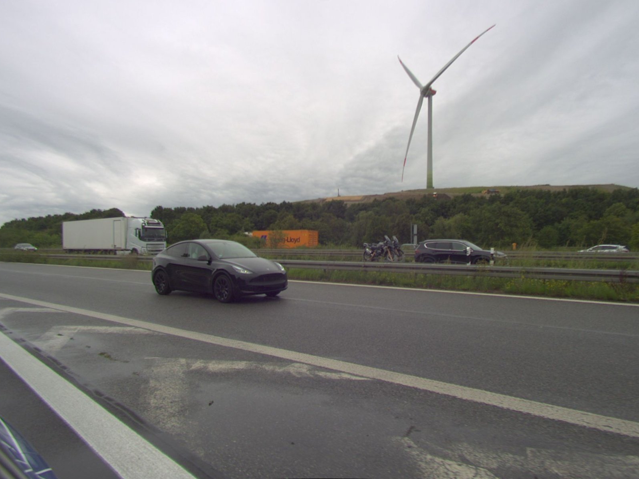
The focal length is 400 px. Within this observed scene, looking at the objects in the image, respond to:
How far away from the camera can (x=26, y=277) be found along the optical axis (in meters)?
18.1

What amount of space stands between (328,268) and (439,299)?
6.62m

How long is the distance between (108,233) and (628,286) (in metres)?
40.9

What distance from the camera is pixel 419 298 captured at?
10.1 m

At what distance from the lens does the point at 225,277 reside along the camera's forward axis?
465 inches

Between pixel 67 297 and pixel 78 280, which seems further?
pixel 78 280

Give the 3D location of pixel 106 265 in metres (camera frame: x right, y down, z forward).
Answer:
(-13.59, 1.62, 25.81)

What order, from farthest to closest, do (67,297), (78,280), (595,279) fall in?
(78,280)
(67,297)
(595,279)

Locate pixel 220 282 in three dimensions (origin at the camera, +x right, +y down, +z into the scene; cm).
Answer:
(-287, 120, 1167)

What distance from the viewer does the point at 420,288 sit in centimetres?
1218

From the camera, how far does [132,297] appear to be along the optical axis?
11.0 metres

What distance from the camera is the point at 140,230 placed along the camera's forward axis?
4009 centimetres

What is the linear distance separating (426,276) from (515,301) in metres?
3.97

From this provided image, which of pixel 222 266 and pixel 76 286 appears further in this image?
pixel 76 286

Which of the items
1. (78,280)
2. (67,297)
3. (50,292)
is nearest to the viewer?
(67,297)

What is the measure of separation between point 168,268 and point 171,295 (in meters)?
0.80

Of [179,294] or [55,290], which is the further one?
[55,290]

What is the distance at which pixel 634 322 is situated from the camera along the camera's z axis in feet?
22.4

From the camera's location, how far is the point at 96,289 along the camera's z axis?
12.9 meters

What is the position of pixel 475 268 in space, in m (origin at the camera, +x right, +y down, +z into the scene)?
(4.85, 0.86, 12.24)

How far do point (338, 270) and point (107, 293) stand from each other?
784 centimetres

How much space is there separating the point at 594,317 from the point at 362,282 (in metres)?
7.76

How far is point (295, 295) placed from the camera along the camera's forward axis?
11.2m
